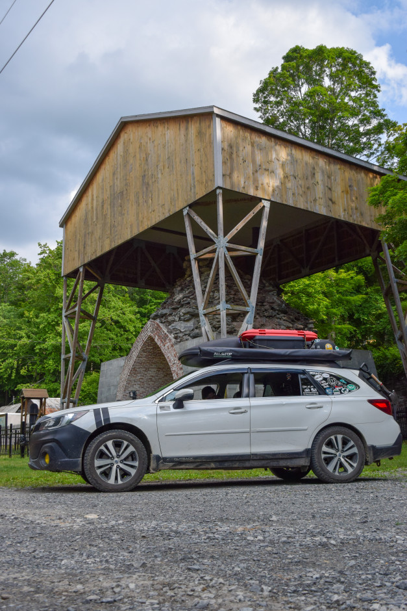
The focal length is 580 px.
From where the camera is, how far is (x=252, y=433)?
25.2 feet

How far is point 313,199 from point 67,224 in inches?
438

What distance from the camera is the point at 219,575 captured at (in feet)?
10.3

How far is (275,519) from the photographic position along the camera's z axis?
4875 millimetres

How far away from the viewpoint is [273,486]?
772 cm

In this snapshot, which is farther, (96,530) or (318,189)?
(318,189)

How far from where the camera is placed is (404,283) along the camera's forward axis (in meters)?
19.5

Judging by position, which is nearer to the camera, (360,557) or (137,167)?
(360,557)

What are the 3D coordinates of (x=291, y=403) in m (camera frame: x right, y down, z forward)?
(1.20, 1.34, 7.90)

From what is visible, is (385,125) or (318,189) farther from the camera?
(385,125)

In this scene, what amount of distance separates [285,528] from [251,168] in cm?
1264

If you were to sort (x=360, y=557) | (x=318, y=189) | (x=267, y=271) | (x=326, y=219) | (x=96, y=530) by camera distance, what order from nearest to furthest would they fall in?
(x=360, y=557), (x=96, y=530), (x=318, y=189), (x=326, y=219), (x=267, y=271)

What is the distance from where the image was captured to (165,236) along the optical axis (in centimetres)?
2234

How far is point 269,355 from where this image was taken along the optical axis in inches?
320

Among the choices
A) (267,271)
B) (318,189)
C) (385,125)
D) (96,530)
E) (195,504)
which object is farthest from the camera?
(385,125)

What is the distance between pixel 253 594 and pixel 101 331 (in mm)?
31620

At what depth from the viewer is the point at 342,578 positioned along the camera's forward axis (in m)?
3.05

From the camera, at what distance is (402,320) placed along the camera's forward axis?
60.8ft

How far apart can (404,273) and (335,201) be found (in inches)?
201

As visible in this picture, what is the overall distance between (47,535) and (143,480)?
16.2ft

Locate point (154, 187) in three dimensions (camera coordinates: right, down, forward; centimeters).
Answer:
(-149, -362, 1781)

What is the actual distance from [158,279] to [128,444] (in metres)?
18.8

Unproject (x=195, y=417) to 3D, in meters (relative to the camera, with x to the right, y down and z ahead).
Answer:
(-0.10, 1.46, 7.57)
